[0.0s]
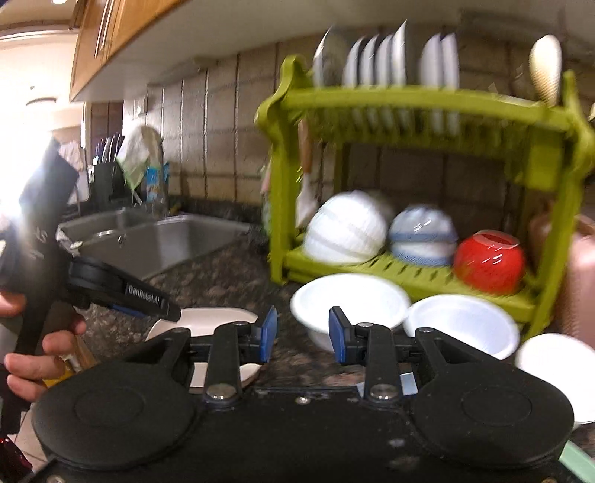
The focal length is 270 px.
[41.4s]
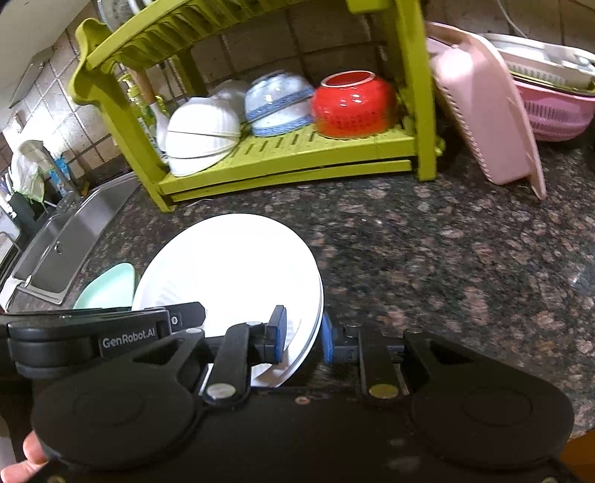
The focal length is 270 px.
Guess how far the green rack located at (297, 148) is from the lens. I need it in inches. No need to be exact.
14 inches.

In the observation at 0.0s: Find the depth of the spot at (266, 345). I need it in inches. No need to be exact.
4 inches.

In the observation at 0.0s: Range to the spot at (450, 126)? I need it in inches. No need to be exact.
13 inches.

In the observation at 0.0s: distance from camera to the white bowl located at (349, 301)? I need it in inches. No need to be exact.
14 inches.

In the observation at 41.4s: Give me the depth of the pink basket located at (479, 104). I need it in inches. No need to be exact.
8 inches.

